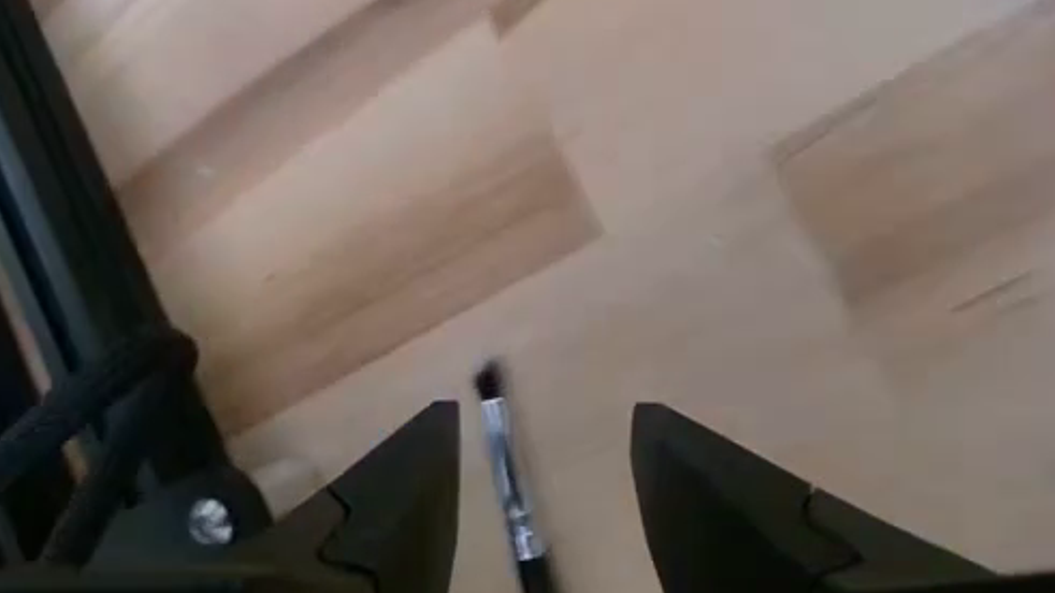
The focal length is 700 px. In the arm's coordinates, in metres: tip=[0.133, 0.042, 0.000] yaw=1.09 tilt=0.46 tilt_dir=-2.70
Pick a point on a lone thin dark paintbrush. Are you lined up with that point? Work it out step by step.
Lone thin dark paintbrush: pixel (514, 505)
Spot straight below the gripper: (579, 416)
Offset right in the picture ≈ -0.013 m
Offset up in the picture ≈ -0.018 m
Picture right, in the arm's axes = (cos(yaw), sin(yaw)) = (cos(1.09), sin(1.09)) = (0.462, 0.887)
Picture up, in the arm's axes = (-sin(yaw), cos(yaw)) = (-0.887, 0.462)
Move = offset right * picture right + offset up * picture up = -0.013 * (0.462, 0.887) + (-0.018) * (-0.887, 0.462) = (0.010, -0.020) m
New position = tip + move = (0.133, 0.042) + (0.010, -0.020) = (0.143, 0.022) m
Length of the move = sqrt(0.010^2 + (-0.020)^2) = 0.022 m
Lined up (within 0.02 m)? 0.022 >= 0.02, so no
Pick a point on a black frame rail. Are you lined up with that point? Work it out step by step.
Black frame rail: pixel (56, 233)
Spot straight below the gripper: (579, 416)
Offset right in the picture ≈ -0.120 m
Offset up in the picture ≈ 0.036 m
Picture right, in the arm's axes = (cos(yaw), sin(yaw)) = (cos(1.09), sin(1.09)) = (0.462, 0.887)
Picture up, in the arm's axes = (-sin(yaw), cos(yaw)) = (-0.887, 0.462)
Move = offset right * picture right + offset up * picture up = -0.120 * (0.462, 0.887) + 0.036 * (-0.887, 0.462) = (-0.087, -0.090) m
New position = tip + move = (0.133, 0.042) + (-0.087, -0.090) = (0.046, -0.048) m
Length of the move = sqrt((-0.087)^2 + (-0.090)^2) = 0.125 m
Lined up (within 0.02 m)? 0.125 >= 0.02, so no
